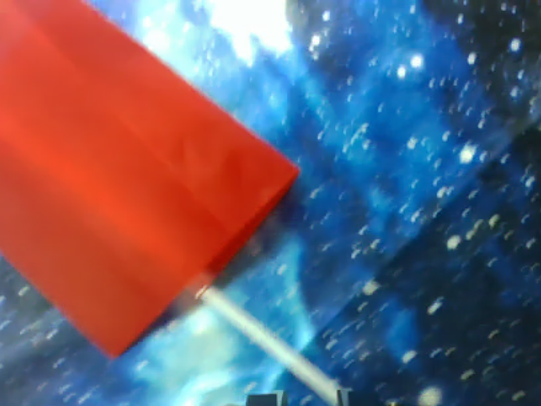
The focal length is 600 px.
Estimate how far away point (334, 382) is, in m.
0.28
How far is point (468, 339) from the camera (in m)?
0.28
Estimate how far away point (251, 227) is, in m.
0.28
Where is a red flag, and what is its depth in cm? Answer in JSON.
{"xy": [115, 184], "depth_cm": 27.6}
